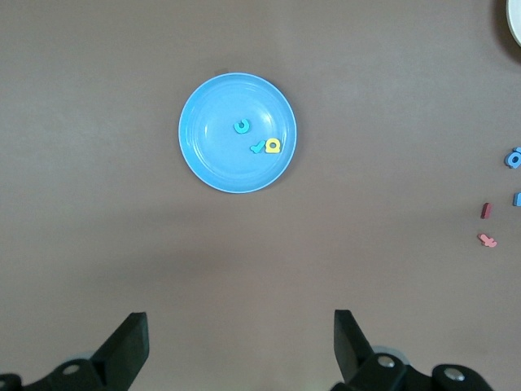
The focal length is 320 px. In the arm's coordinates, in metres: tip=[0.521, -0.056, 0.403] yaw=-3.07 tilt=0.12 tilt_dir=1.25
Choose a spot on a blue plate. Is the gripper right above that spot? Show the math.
Blue plate: pixel (212, 155)
Going straight down, the gripper lands at: (267, 188)
Error right in the picture: about -0.096 m
Error up in the picture: about 0.062 m
Picture right, in the arm's axes = (cos(yaw), sin(yaw)) = (cos(-3.07), sin(-3.07)) = (-0.997, -0.072)
Picture up, in the arm's axes = (-sin(yaw), cos(yaw)) = (0.072, -0.997)
Move = error right * picture right + error up * picture up = -0.096 * (-0.997, -0.072) + 0.062 * (0.072, -0.997) = (0.100, -0.055) m
New position = tip + move = (0.521, -0.056) + (0.100, -0.055) = (0.621, -0.111) m
Length of the move = sqrt(0.100^2 + (-0.055)^2) = 0.114 m
Lined up (within 0.02 m)? 0.114 >= 0.02, so no
